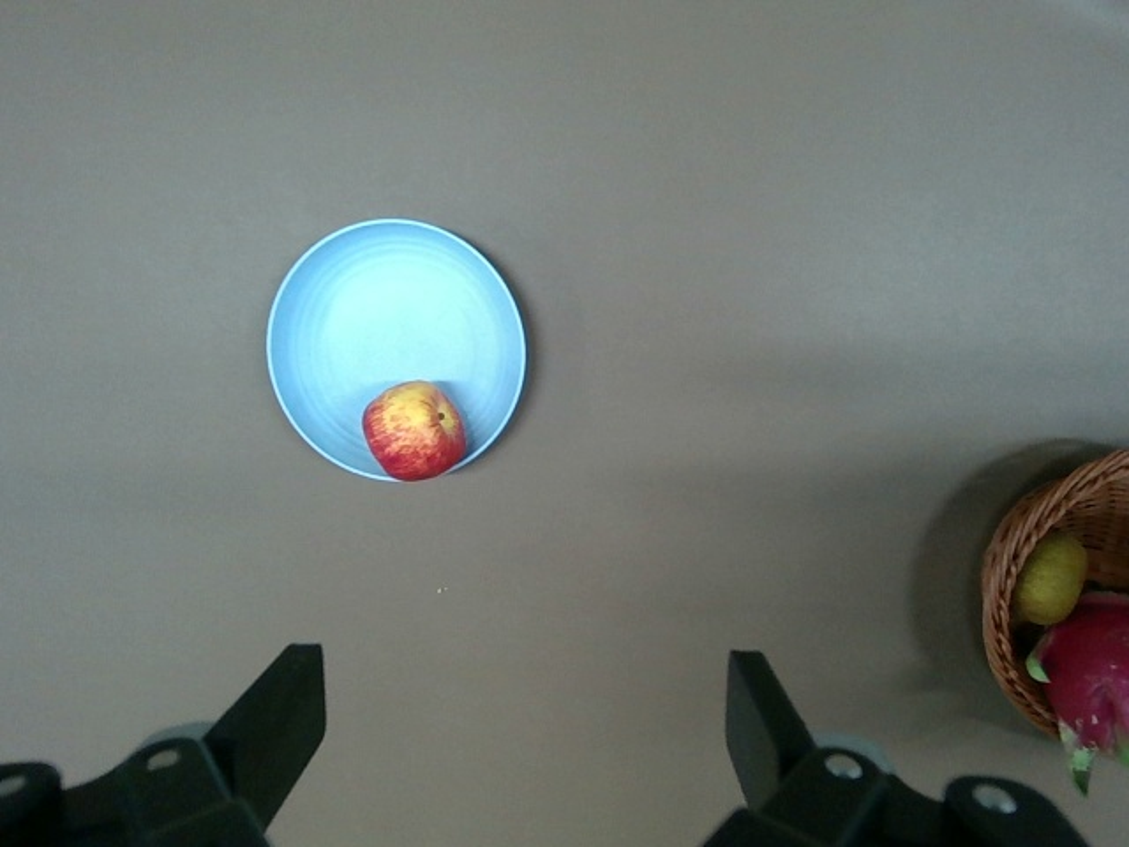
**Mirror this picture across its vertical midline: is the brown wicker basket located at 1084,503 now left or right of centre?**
left

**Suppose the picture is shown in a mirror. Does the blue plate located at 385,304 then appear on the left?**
no

